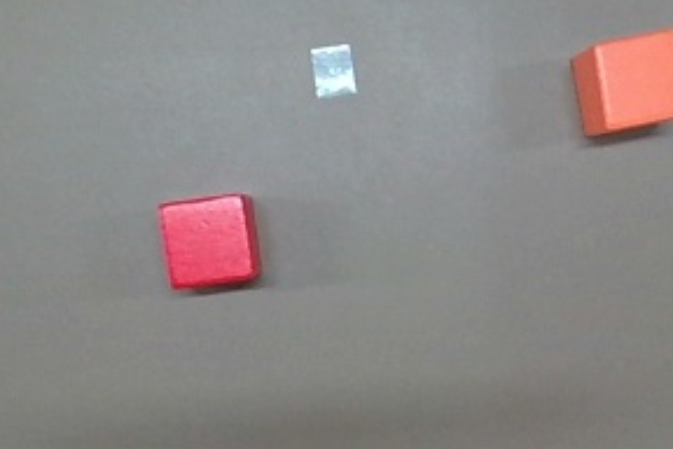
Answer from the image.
From the camera's viewpoint, on which side of the red block at 209,232 is the orange cube at 629,80 not located: right or left?
A: left
B: right
Answer: A
Asked to hand over the right-hand one of the two as seen in the picture, which would you give, the red block at 209,232 or the orange cube at 629,80?
A: the red block
B: the orange cube
Answer: B
In a y-up frame laid over the photo, is the y component of the offset vector from the orange cube at 629,80 toward the red block at 209,232 negative or positive?
A: positive
B: negative
Answer: B
